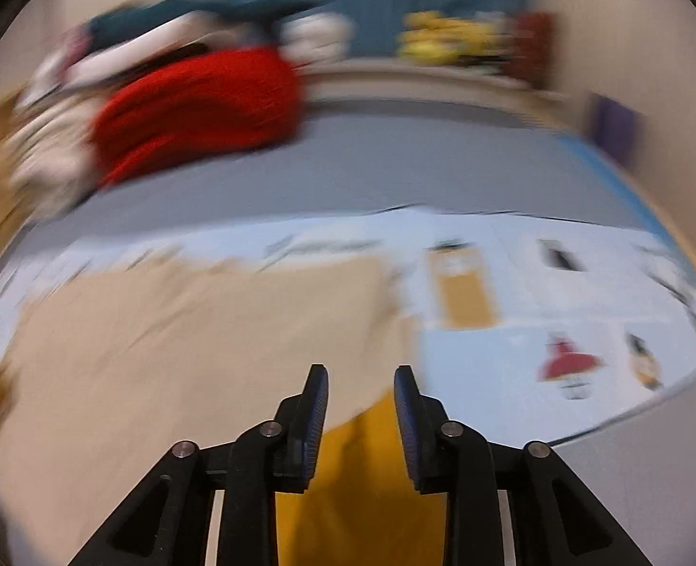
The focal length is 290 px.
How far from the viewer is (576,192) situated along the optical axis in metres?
0.442

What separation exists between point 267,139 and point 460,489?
2.146 ft

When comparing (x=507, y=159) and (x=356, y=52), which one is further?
(x=356, y=52)

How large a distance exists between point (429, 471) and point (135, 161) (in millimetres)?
794

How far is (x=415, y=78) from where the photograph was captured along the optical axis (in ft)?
2.751

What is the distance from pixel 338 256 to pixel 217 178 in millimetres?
357

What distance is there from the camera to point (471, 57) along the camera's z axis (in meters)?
0.814

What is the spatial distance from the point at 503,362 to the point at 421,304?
0.322 feet

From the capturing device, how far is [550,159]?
54.5cm

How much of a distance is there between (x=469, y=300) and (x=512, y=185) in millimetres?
302

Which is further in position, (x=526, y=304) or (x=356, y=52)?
(x=356, y=52)

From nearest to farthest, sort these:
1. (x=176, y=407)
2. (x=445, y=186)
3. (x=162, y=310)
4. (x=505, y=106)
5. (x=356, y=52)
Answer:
(x=176, y=407) → (x=162, y=310) → (x=445, y=186) → (x=505, y=106) → (x=356, y=52)

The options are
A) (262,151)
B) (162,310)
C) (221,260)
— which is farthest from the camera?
(262,151)

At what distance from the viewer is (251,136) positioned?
0.549 m

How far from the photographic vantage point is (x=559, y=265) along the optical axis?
309mm

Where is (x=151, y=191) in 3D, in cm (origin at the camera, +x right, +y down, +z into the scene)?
(-43.3, -20.4, 52.3)

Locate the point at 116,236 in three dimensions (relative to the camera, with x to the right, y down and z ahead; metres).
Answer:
(-0.434, -0.092, 0.423)

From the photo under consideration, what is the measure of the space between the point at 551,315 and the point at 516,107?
40.04 inches

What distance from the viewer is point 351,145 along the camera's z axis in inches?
22.33

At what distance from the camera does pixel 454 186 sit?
43.8 cm

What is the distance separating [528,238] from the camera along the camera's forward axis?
1.132 feet

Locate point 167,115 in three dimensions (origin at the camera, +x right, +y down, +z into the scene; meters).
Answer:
(-0.392, -0.364, 0.474)

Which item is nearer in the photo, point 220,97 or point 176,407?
point 176,407
